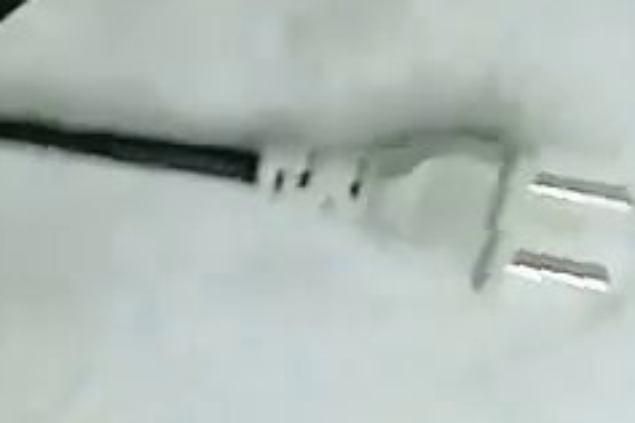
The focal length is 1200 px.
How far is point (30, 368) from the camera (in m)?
0.195
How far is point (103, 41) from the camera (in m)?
0.171
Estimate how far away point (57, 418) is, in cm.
19.9
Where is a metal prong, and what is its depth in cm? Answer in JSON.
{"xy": [529, 263], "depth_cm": 18.5}
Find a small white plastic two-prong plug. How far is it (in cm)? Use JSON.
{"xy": [470, 202], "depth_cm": 18.1}
